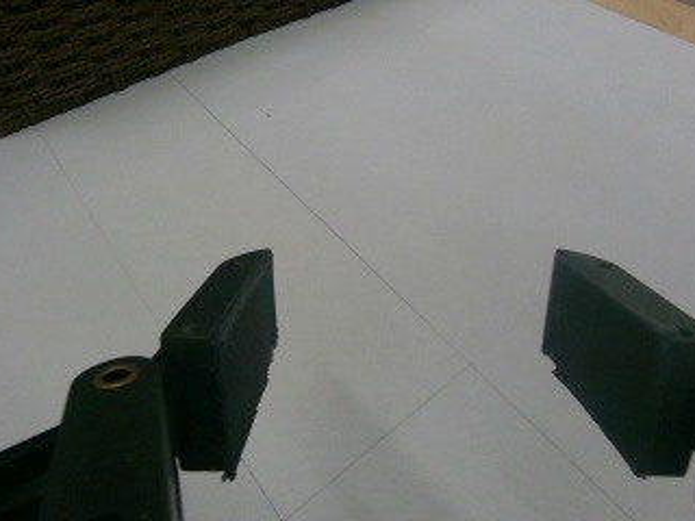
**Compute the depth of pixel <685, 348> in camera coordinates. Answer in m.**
Around 0.066 m.

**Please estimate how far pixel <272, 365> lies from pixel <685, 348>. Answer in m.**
That's roughly 0.158 m.

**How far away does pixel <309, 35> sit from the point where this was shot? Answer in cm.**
About 35.4 cm.

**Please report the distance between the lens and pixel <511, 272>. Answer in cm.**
About 21.8 cm.

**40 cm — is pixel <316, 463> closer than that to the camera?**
Yes

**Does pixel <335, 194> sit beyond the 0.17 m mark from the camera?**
Yes

